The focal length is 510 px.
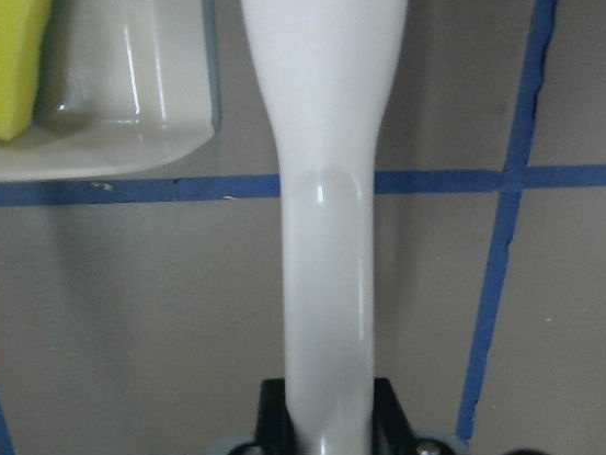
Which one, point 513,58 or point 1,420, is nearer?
point 513,58

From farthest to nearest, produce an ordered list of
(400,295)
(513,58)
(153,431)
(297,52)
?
(153,431) > (400,295) > (513,58) > (297,52)

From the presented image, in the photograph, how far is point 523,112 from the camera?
20.6 centimetres

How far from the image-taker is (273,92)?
0.13 metres

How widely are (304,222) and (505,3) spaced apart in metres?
0.12

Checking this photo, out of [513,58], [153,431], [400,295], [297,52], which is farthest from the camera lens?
[153,431]

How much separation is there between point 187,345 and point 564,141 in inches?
7.37

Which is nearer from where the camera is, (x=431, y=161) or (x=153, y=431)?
(x=431, y=161)

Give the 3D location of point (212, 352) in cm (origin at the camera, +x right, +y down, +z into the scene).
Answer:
(-4.3, 5.9, 24.0)

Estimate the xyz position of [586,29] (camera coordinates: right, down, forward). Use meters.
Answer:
(0.107, -0.075, 0.194)

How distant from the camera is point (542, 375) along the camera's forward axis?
0.27 metres

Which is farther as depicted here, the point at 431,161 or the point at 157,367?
the point at 157,367

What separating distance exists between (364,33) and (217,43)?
0.08 m

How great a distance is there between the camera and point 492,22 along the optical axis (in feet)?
0.62

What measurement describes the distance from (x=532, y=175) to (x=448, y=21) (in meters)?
0.07

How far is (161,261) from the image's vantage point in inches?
8.59

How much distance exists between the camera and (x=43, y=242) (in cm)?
21.0

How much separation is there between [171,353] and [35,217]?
86 millimetres

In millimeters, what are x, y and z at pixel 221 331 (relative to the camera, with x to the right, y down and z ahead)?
(-38, 49, 236)

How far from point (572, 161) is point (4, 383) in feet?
0.90

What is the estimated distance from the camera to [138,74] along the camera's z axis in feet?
0.61

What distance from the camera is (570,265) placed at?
0.24m

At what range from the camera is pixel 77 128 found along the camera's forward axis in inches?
7.50
